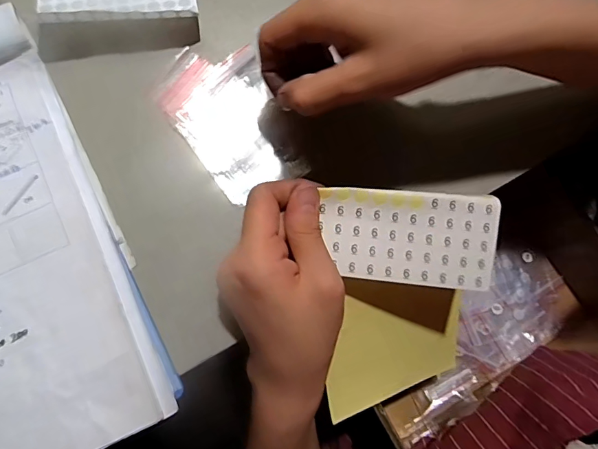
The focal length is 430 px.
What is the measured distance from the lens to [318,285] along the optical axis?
0.819 ft

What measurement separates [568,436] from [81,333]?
290mm

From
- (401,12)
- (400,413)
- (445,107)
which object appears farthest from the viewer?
(400,413)

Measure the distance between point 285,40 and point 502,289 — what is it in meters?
0.34

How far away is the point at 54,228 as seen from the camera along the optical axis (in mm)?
290

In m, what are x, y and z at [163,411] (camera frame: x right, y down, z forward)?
(-0.090, 0.122, 0.284)

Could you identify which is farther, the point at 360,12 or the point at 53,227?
the point at 53,227

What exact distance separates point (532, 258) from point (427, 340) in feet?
0.57

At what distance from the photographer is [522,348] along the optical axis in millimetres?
441

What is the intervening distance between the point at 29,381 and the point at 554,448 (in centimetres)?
31.2

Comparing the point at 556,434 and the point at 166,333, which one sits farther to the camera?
the point at 166,333

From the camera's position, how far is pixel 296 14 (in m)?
0.23

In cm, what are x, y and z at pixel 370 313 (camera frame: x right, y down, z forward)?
(5.3, 6.7, 34.0)

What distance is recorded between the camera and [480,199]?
29.4cm

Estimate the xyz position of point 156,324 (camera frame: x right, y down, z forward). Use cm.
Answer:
(-10.2, 7.0, 30.2)

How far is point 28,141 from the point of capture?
29.5cm

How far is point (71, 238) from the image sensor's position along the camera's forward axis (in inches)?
11.45

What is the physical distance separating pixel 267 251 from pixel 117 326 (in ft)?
0.42

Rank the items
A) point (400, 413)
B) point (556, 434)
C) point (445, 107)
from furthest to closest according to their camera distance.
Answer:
point (400, 413) → point (445, 107) → point (556, 434)

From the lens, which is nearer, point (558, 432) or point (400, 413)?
point (558, 432)

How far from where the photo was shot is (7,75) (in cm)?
30.0

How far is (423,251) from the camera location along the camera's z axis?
0.29 metres

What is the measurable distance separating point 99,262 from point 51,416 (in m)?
0.10
